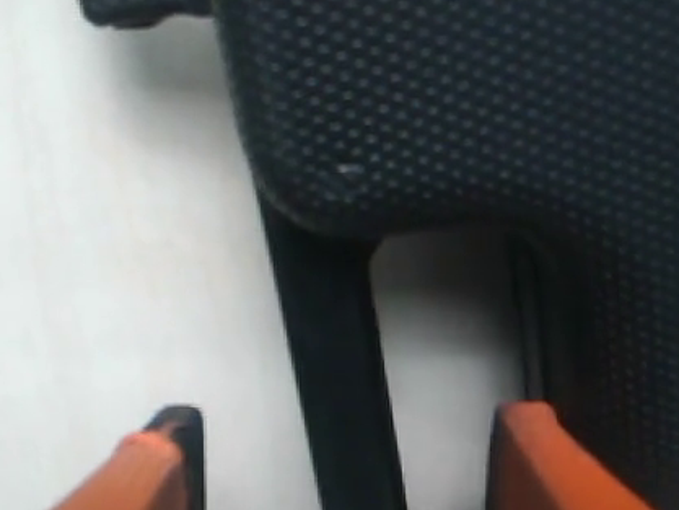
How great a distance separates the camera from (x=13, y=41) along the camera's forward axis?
13.4cm

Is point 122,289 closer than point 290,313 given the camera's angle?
No

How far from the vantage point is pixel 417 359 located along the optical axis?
15.1 centimetres

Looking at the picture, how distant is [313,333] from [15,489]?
84mm

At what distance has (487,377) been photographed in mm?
152

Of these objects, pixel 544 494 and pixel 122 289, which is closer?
pixel 544 494

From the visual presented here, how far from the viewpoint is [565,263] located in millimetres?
94

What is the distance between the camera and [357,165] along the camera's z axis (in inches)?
3.36

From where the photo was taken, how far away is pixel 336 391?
0.384ft

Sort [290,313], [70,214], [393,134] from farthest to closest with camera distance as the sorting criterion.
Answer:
[70,214], [290,313], [393,134]

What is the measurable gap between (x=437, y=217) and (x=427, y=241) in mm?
56

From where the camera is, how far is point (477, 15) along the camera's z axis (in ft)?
0.266

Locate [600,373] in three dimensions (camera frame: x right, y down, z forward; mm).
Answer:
(32, 15, 99)

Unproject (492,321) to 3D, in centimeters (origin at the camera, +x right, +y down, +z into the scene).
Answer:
(2.8, 1.2, 14.9)

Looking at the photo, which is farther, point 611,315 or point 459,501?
point 459,501

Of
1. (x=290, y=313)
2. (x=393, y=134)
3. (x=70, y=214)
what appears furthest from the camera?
(x=70, y=214)

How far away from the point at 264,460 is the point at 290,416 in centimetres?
1.1

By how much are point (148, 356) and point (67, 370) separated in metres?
0.016

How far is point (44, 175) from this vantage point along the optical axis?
0.462 ft

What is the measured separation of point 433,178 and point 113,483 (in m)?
0.049

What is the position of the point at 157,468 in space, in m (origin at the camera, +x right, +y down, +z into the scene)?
(-0.021, 0.025, 0.094)

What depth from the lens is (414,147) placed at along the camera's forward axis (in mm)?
85
